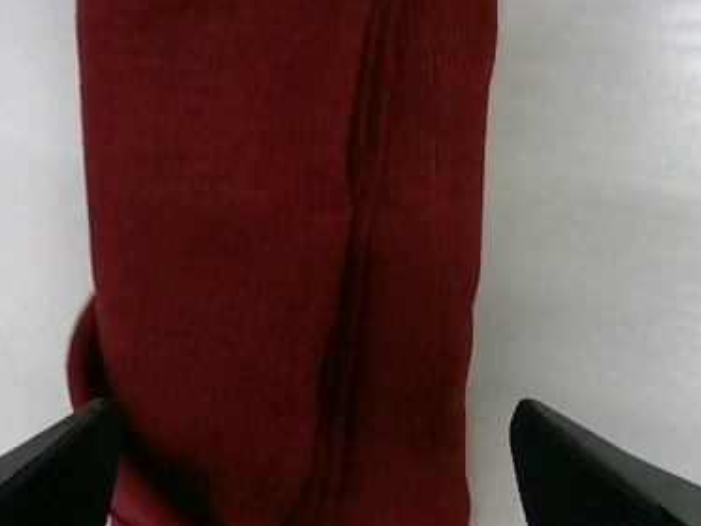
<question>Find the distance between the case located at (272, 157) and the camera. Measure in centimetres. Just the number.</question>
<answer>16</answer>
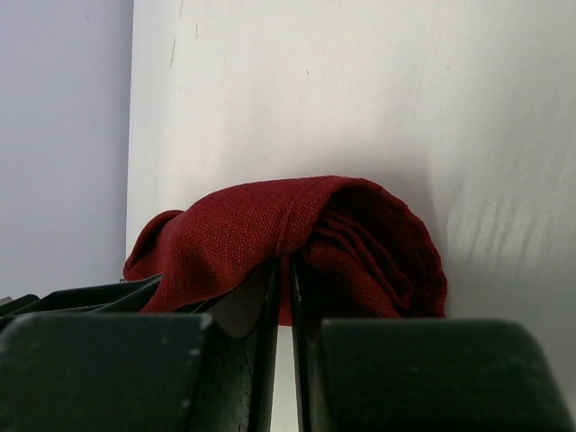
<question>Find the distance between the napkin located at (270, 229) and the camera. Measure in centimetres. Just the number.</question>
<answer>11</answer>
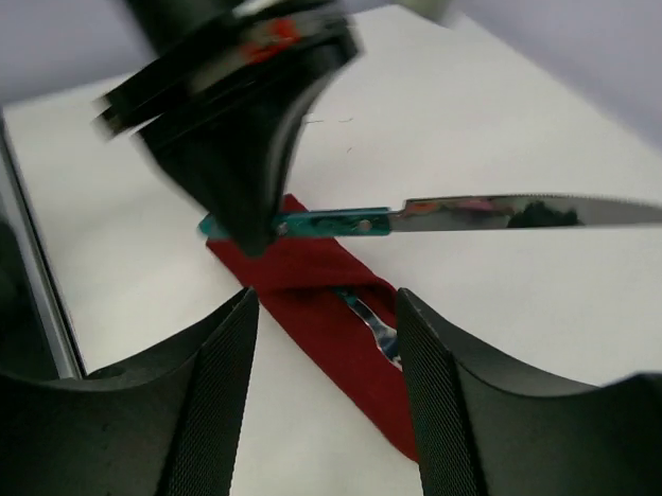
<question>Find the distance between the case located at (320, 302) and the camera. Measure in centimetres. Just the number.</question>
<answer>35</answer>
